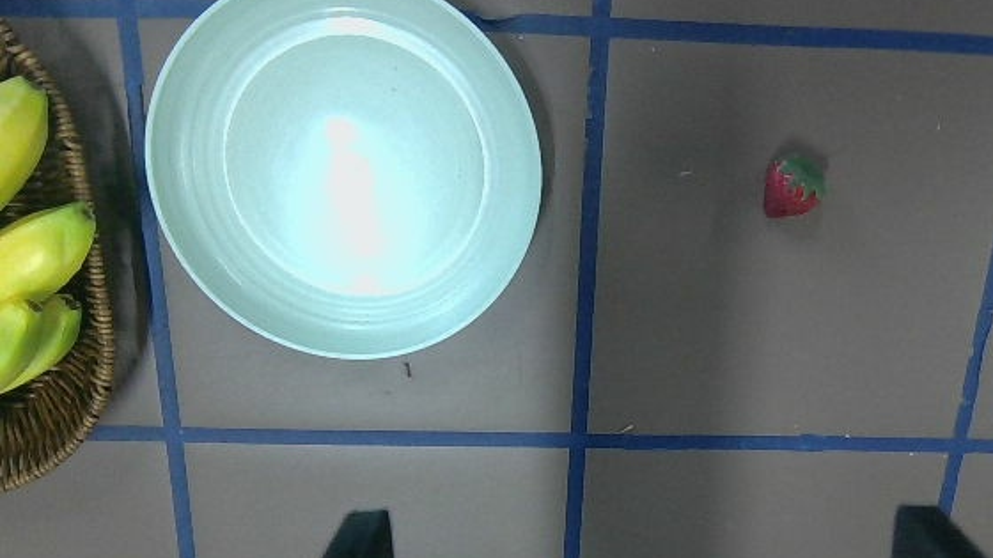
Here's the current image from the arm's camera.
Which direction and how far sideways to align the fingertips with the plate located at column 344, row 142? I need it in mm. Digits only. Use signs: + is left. 141
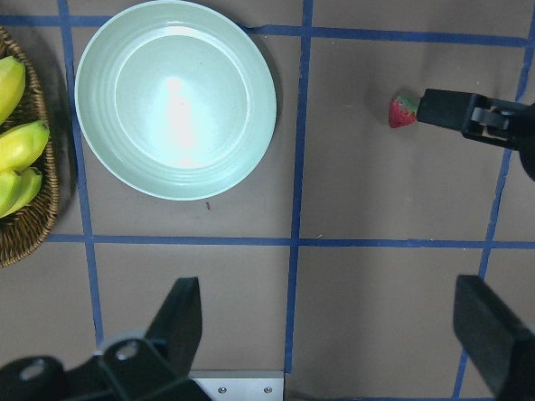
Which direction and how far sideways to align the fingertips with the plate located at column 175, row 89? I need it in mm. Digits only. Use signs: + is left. 141
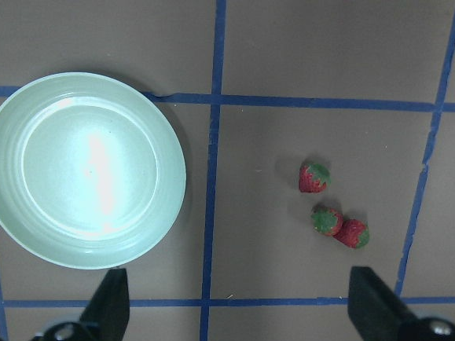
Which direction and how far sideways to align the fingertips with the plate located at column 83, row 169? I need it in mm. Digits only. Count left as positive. 147
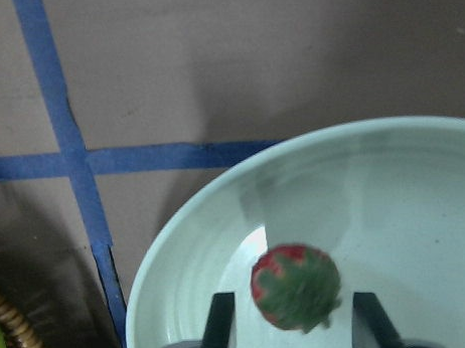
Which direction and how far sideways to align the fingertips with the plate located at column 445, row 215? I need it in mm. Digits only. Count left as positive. -53
